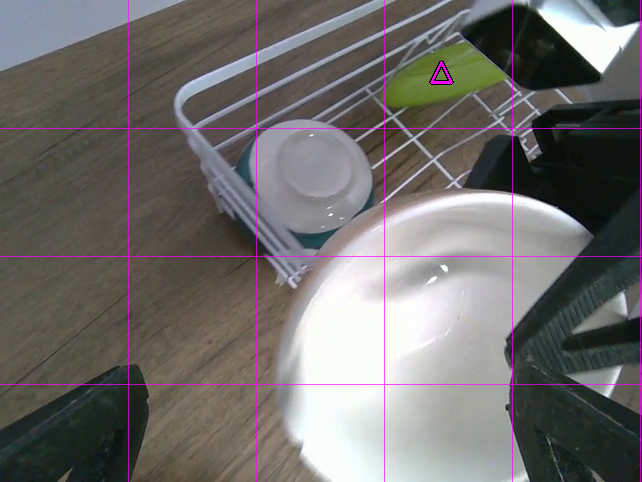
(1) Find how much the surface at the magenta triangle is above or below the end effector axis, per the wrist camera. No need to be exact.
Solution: Go 6 centimeters up.
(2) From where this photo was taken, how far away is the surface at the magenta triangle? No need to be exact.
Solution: Its depth is about 34 centimeters.
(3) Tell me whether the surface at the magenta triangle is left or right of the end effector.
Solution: It's right for the surface at the magenta triangle.
